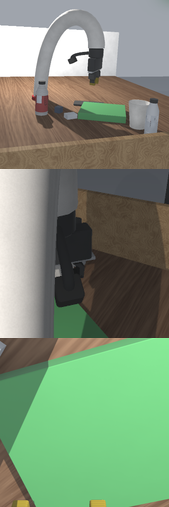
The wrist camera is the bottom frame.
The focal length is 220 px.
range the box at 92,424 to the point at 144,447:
2.7 inches
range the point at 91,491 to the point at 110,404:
4.8 inches
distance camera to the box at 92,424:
9.1 inches
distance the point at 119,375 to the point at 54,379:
2.4 inches
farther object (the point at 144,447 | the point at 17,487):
the point at 17,487
